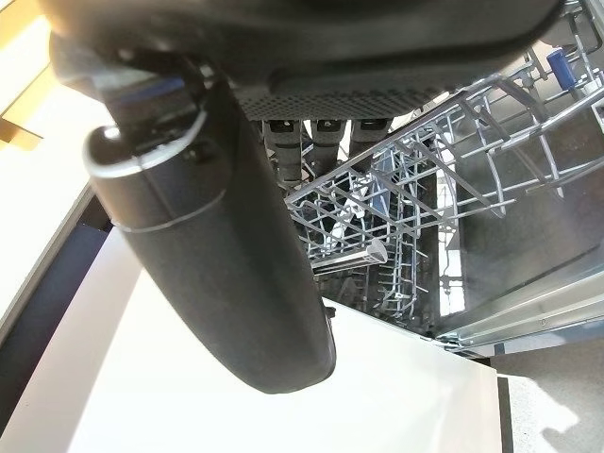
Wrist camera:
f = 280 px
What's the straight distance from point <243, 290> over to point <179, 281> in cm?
1.3 centimeters

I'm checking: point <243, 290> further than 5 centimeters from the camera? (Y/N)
Y

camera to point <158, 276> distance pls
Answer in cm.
6.2 centimeters

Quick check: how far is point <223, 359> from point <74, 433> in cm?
21.8 centimeters

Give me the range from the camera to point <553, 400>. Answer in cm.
65.9 centimeters

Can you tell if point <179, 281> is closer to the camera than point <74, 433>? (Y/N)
Y

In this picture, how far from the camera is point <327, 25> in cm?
4.2 centimeters

